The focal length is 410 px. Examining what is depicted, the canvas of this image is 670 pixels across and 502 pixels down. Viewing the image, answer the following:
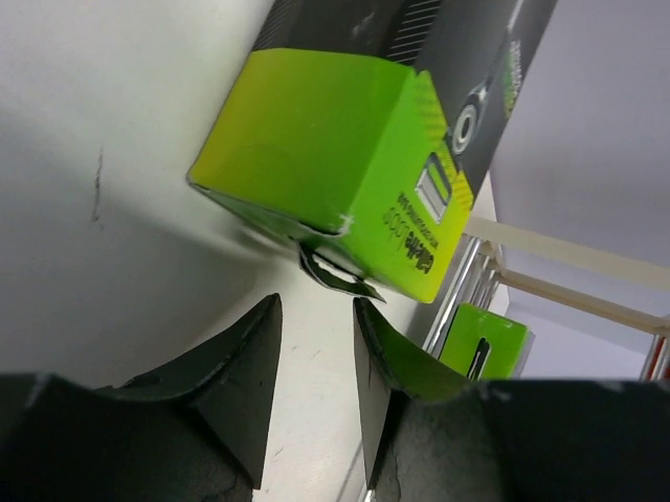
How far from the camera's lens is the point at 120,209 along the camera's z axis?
10.6 cm

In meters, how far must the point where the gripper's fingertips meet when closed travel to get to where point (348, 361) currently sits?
0.123

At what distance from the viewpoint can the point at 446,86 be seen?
115 mm

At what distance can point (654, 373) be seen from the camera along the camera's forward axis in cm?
36.7

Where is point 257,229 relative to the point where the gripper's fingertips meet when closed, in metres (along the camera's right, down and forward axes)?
(-0.023, -0.027, 0.002)

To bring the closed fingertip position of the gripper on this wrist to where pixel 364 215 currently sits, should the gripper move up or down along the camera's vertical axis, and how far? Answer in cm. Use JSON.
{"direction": "up", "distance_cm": 2.7}

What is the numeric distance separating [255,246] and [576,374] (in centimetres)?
94.1

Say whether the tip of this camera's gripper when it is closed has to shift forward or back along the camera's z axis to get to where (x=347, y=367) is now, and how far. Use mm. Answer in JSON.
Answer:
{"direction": "forward", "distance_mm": 113}

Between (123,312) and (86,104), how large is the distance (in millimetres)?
56

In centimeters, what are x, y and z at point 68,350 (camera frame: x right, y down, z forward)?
(-6.9, 2.5, 10.6)

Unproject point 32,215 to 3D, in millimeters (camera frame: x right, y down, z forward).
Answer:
(-66, -9, 90)

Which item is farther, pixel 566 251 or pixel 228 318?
pixel 566 251

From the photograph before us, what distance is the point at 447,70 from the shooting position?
113 millimetres

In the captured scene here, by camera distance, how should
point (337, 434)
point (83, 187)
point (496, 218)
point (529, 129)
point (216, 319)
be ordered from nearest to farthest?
point (83, 187), point (216, 319), point (337, 434), point (529, 129), point (496, 218)

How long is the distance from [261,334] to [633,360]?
992 mm

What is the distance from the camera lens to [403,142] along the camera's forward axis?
4.16 inches

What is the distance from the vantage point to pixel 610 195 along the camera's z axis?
0.350 m

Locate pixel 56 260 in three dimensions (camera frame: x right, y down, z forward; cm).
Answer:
(-6.6, 0.1, 9.7)

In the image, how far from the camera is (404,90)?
3.85 inches

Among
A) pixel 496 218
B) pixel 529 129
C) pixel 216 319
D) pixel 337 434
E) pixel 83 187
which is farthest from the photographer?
pixel 496 218

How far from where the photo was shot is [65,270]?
9.9 cm

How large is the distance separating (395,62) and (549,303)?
0.846 m

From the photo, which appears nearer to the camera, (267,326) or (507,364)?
(267,326)

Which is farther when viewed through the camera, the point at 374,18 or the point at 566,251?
the point at 566,251

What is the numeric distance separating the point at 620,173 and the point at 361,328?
1.004 feet

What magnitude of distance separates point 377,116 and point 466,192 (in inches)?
3.15

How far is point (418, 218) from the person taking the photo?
0.133 m
